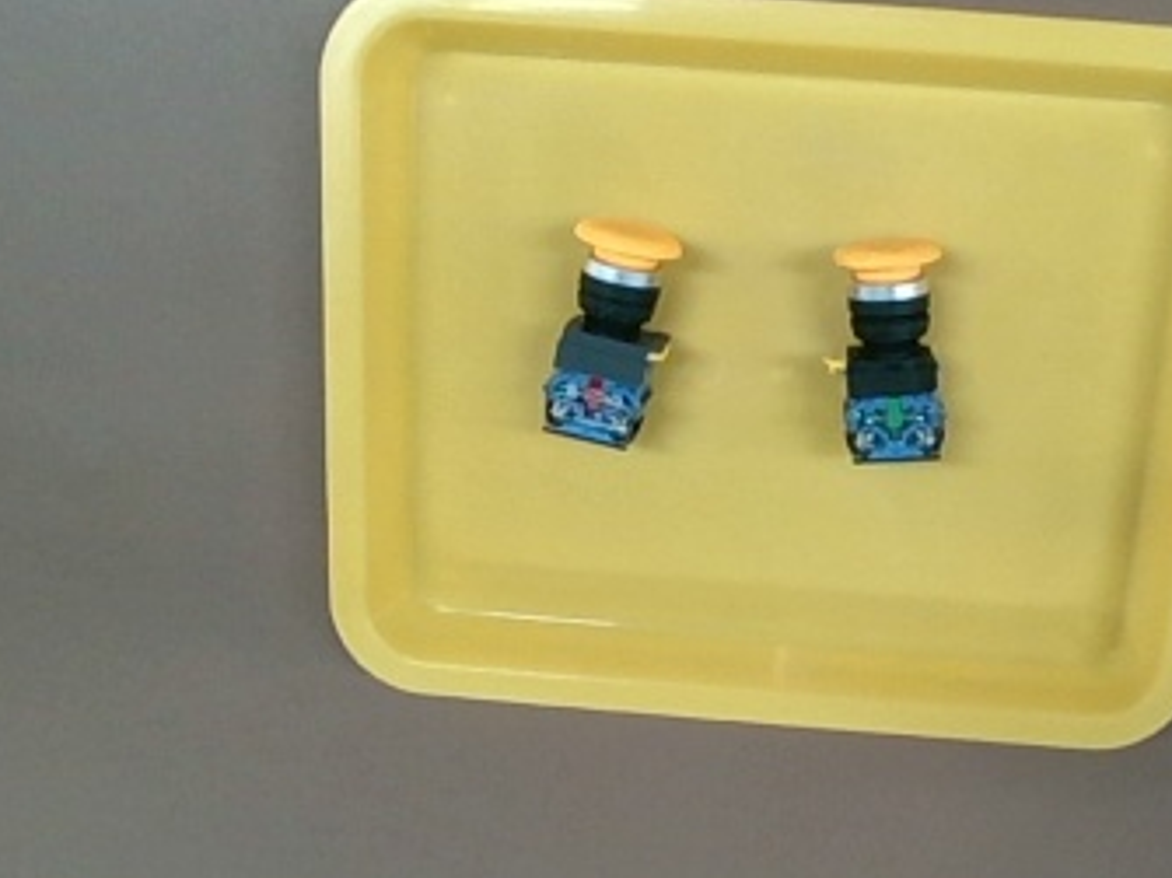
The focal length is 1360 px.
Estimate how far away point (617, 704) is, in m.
0.529
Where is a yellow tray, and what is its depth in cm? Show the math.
Position in the image: (1114, 358)
Edges: (760, 722), (810, 0)
Span in pixels = √((810 - 760)² + (722 - 0)²) = 724 px
Actual span ≈ 26.7 cm
Depth = focal length · actual span / span in pixels = 1360 · 26.7 / 724 = 50.2 cm
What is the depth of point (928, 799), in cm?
56.2
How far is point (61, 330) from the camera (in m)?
0.528
